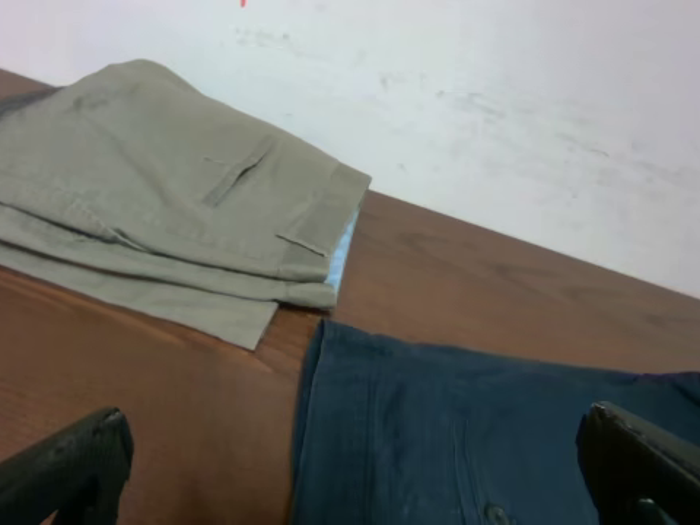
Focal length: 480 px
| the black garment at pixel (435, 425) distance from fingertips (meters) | 0.241 |
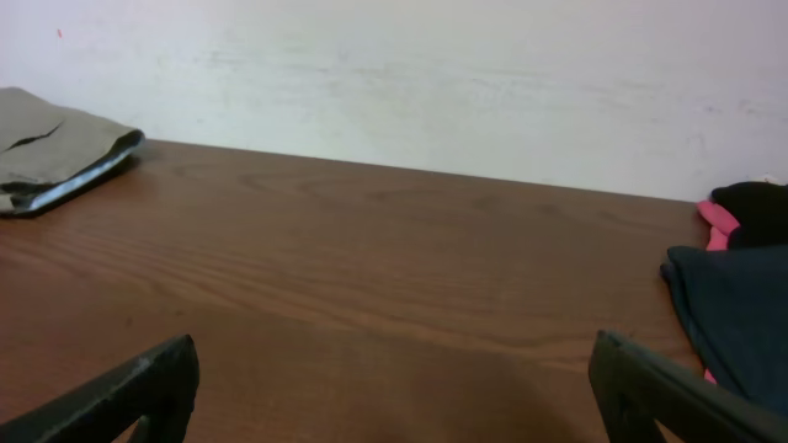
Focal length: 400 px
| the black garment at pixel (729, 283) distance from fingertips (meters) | 0.427 |
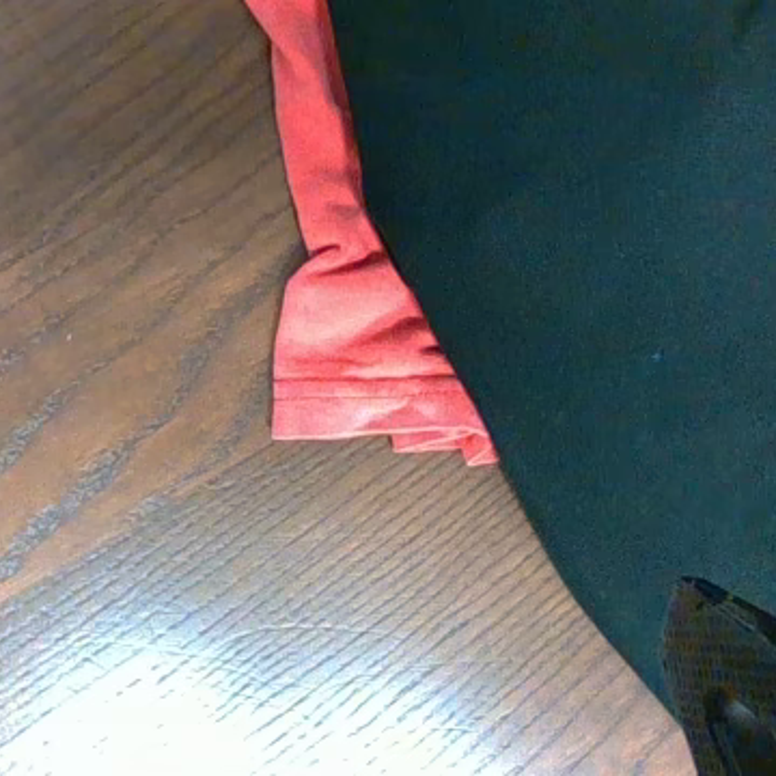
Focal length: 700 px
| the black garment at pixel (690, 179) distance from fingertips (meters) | 0.222 |
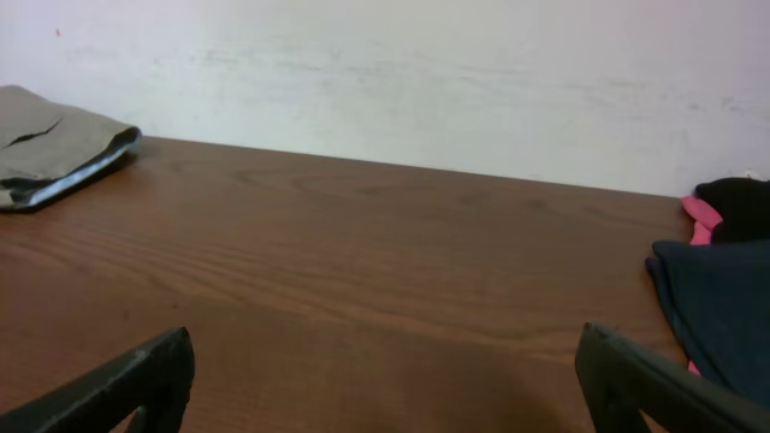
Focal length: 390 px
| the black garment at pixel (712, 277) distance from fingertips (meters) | 0.427 |
